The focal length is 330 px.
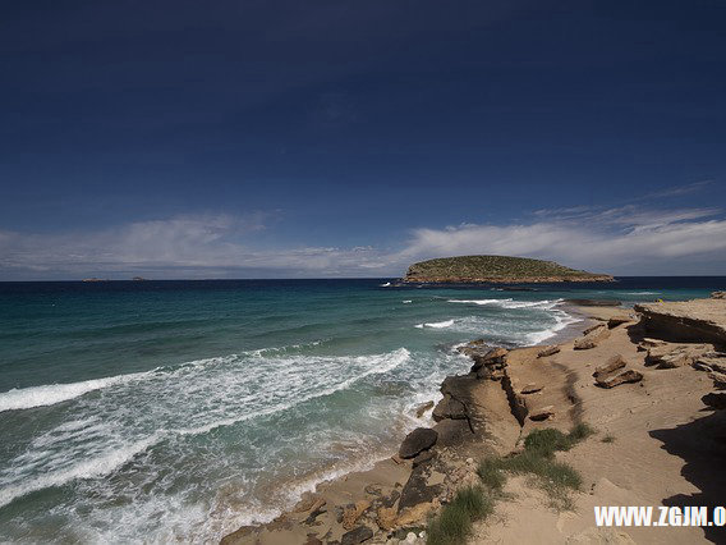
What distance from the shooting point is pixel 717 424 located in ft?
27.2

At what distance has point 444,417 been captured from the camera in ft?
43.1

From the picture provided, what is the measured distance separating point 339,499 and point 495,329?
2599 centimetres

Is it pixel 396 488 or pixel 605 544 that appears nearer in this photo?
pixel 605 544

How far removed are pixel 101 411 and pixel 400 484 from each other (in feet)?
40.7

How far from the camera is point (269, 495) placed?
912cm

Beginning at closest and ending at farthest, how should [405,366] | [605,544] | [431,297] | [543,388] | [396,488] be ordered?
1. [605,544]
2. [396,488]
3. [543,388]
4. [405,366]
5. [431,297]

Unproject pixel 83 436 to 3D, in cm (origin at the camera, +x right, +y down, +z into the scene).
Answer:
(-981, 581, 1188)

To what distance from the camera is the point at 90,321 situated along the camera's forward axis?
32929 mm

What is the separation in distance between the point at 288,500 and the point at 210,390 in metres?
8.71

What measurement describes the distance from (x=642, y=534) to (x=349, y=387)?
39.8 feet

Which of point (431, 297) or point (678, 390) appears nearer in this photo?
point (678, 390)

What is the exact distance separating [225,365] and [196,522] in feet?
39.8

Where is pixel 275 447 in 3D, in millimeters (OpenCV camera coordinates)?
(-2973, 5985, 11408)

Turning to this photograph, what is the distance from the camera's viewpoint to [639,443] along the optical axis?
27.7 ft

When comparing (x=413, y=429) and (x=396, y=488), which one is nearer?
(x=396, y=488)

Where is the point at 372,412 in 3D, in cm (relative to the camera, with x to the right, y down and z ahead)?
(42, 589, 1391)

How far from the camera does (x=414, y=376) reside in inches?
719

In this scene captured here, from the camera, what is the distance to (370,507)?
8372 mm

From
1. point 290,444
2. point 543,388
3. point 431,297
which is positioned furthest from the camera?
point 431,297

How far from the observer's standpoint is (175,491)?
9.25 m

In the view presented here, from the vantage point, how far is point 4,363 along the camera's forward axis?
62.8 feet

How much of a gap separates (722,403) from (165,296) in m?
79.6
